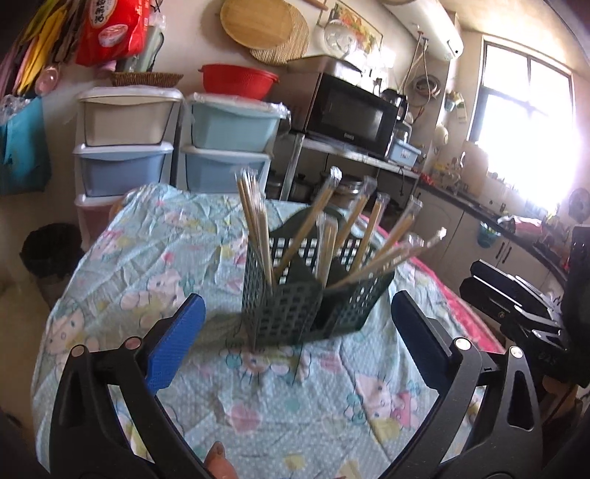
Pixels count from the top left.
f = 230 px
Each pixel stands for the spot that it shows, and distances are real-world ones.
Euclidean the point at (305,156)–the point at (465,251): 127.4 centimetres.
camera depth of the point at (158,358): 6.3 centimetres.
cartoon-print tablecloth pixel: (148,280)
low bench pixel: No low bench in this image.
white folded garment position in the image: Not in the image.
